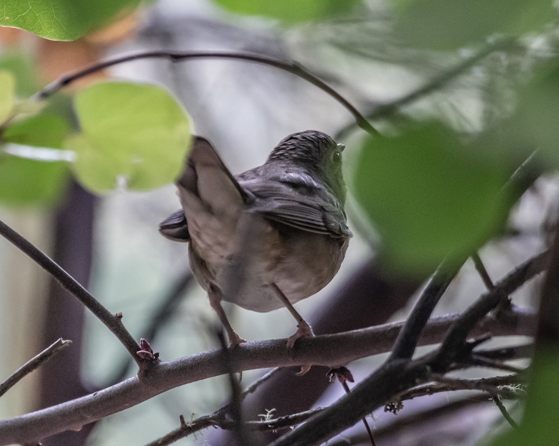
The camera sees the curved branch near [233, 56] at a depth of twenty-six centimetres.
